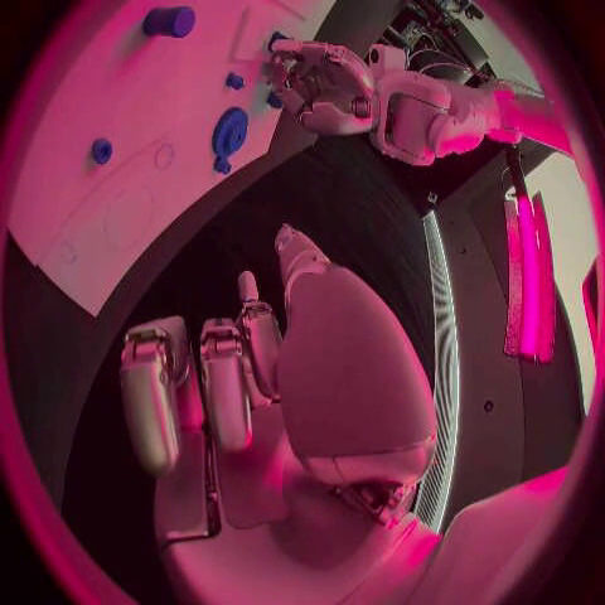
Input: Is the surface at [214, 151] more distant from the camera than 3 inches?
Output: yep
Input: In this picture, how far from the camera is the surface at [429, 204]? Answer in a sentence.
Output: In this image, the depth of the surface at [429, 204] is roughly 75.9 inches.
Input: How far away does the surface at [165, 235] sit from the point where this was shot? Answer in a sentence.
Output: From where the picture was taken, the surface at [165, 235] is about 7.8 inches away.
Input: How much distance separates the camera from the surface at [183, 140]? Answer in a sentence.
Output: The distance between the lens and the surface at [183, 140] is 4.9 inches.
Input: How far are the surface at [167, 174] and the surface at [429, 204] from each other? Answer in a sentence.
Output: Between the surface at [167, 174] and the surface at [429, 204], the distance is 117.0 inches.
